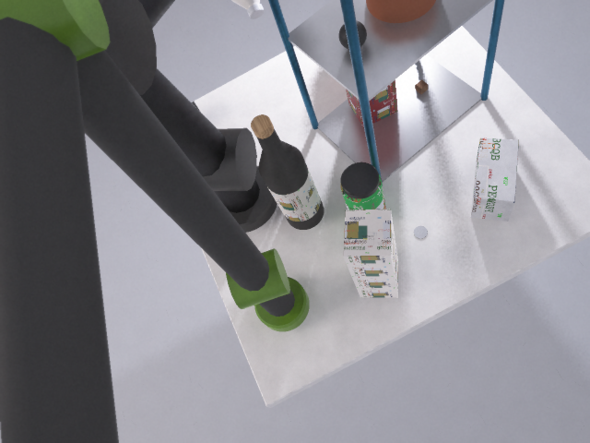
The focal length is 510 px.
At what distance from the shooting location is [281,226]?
3.264 ft

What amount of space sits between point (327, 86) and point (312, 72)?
0.185 feet

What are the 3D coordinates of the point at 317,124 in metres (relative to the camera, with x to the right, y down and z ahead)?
(0.047, -0.202, 1.059)

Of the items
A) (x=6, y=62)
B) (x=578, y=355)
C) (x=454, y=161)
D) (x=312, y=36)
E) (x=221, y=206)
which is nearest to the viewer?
(x=6, y=62)

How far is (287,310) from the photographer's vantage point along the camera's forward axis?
871 mm

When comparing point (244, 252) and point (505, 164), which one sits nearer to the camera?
point (244, 252)

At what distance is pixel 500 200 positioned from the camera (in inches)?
32.83

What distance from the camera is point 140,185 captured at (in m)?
0.486

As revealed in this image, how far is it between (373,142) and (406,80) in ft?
0.964

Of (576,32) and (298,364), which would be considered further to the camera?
(576,32)

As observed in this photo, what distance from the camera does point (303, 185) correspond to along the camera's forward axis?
850mm

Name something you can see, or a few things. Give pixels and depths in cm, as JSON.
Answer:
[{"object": "box", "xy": [371, 252], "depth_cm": 70.8}, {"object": "jar", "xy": [362, 187], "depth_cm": 84.1}, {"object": "bottle", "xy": [287, 176], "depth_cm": 80.7}]

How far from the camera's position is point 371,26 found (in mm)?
808

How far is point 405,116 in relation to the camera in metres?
1.025

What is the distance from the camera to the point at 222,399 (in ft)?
5.377

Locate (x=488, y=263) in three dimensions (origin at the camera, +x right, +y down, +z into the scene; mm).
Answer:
(331, 72, 874)

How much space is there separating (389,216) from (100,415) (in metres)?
0.529

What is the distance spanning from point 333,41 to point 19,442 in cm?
71.7
